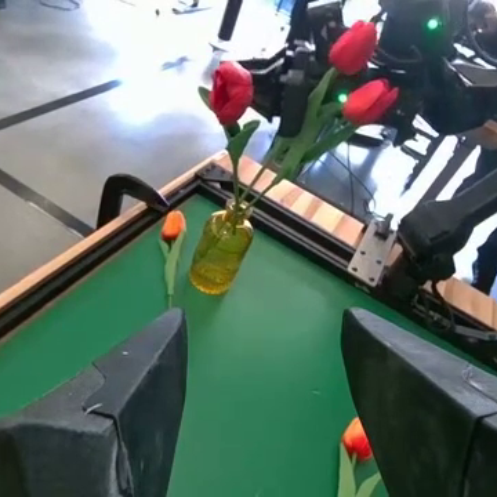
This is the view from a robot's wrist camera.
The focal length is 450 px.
Query: wrist cam: the green leaf at (347, 470) above or below the jaws' center line, how far
Result: down by 12.4 inches
Query: How far in front of the end effector tip, along its axis, is the yellow vase at (227, 236)?
Result: about 16.9 inches
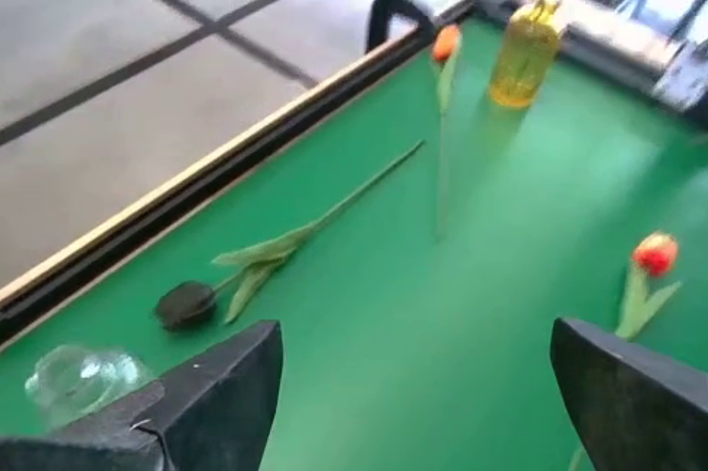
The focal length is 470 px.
Query: How far in front of the end effector tip, along its axis, is the orange tulip at (656, 250)?
Result: about 12.9 inches
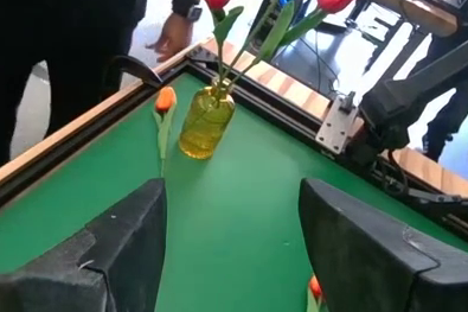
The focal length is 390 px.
Query: How far in front of the end effector tip, along its axis, is the yellow vase at (211, 108)?
Result: about 17.0 inches
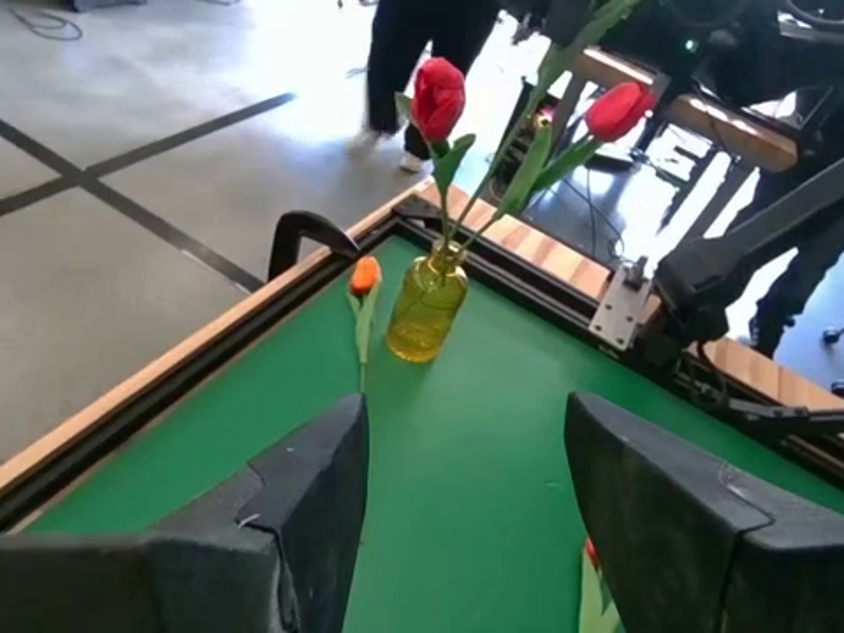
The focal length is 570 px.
Query: How far in front of the end effector tip, along its axis, is the yellow vase at (435, 283)?
Result: about 17.0 inches
